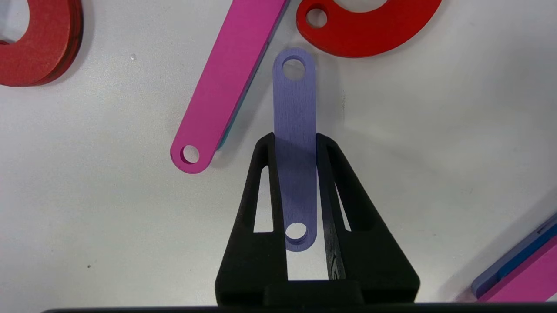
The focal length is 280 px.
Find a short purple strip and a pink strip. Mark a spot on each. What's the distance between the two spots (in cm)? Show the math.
Short purple strip: at (294, 100), depth ≈ 11.9 cm
Pink strip: at (230, 78), depth ≈ 12.6 cm
Offset across the image ≈ 3.0 cm
Depth offset = 12.6 − 11.9 = 0.7 cm
Straight-line distance = √(offset across the image² + depth offset²) = √(3.0² + 0.7²) = 3.1 cm
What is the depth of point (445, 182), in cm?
13.8
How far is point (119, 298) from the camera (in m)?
0.174
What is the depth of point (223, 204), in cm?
15.3
